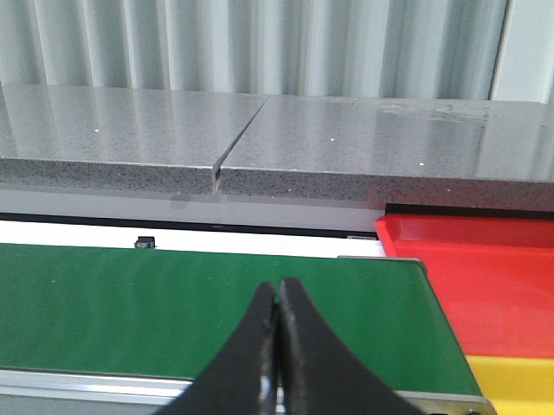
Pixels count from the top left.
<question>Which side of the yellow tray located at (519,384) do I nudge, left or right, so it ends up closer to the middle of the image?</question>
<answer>right</answer>
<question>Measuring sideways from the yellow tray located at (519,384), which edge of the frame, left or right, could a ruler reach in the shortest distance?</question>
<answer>right</answer>
